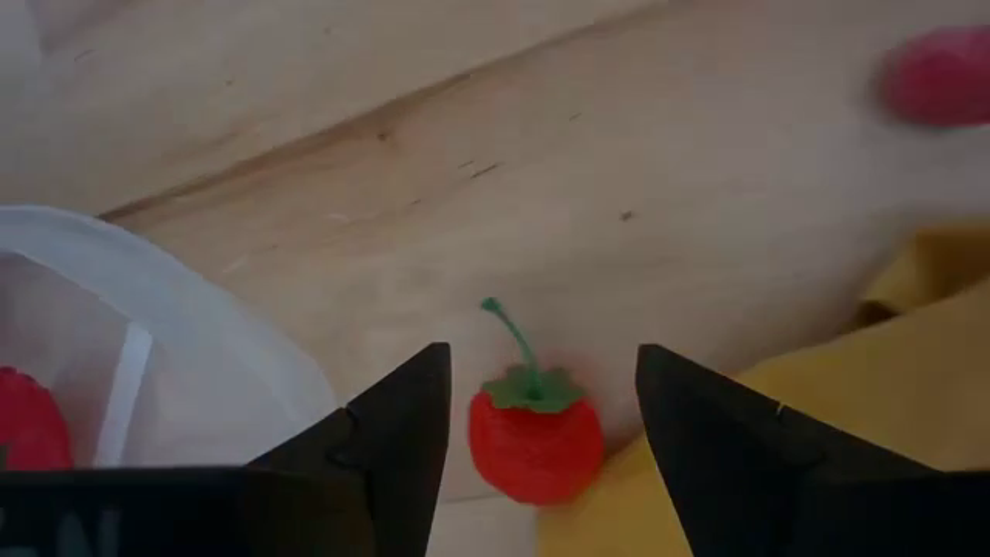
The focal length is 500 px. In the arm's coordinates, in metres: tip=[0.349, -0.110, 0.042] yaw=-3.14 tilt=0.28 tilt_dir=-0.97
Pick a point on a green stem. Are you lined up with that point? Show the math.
Green stem: pixel (489, 304)
Where the gripper would land: (557, 324)
Error right in the picture ≈ -0.022 m
Error up in the picture ≈ 0.006 m
Picture right, in the arm's axes = (cos(yaw), sin(yaw)) = (cos(-3.14), sin(-3.14)) = (-1.000, -0.002)
Picture up, in the arm's axes = (-sin(yaw), cos(yaw)) = (0.002, -1.000)
Move = error right × picture right + error up × picture up = -0.022 × (-1.000, -0.002) + 0.006 × (0.002, -1.000) = (0.022, -0.006) m
Target = tip + move = (0.349, -0.110) + (0.022, -0.006) = (0.371, -0.116) m
Length of the move = √(0.022² + (-0.006)²) = 0.023 m
Lined up (within 0.02 m)? 0.023 ≥ 0.02, so no
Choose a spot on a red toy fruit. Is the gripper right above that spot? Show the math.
Red toy fruit: pixel (534, 427)
Where the gripper would land: (557, 324)
Error right in the picture ≈ -0.004 m
Error up in the picture ≈ -0.025 m
Picture right, in the arm's axes = (cos(yaw), sin(yaw)) = (cos(-3.14), sin(-3.14)) = (-1.000, -0.002)
Picture up, in the arm's axes = (-sin(yaw), cos(yaw)) = (0.002, -1.000)
Move = error right × picture right + error up × picture up = -0.004 × (-1.000, -0.002) + (-0.025) × (0.002, -1.000) = (0.004, 0.025) m
Target = tip + move = (0.349, -0.110) + (0.004, 0.025) = (0.353, -0.085) m
Length of the move = √(0.004² + 0.025²) = 0.025 m
Lined up (within 0.02 m)? 0.025 ≥ 0.02, so no
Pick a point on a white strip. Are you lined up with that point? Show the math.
White strip: pixel (135, 350)
Where the gripper would land: (557, 324)
Error right in the picture ≈ -0.169 m
Error up in the picture ≈ -0.018 m
Picture right, in the arm's axes = (cos(yaw), sin(yaw)) = (cos(-3.14), sin(-3.14)) = (-1.000, -0.002)
Picture up, in the arm's axes = (-sin(yaw), cos(yaw)) = (0.002, -1.000)
Move = error right × picture right + error up × picture up = -0.169 × (-1.000, -0.002) + (-0.018) × (0.002, -1.000) = (0.169, 0.018) m
Target = tip + move = (0.349, -0.110) + (0.169, 0.018) = (0.518, -0.092) m
Length of the move = √(0.169² + 0.018²) = 0.170 m
Lined up (within 0.02 m)? 0.170 ≥ 0.02, so no
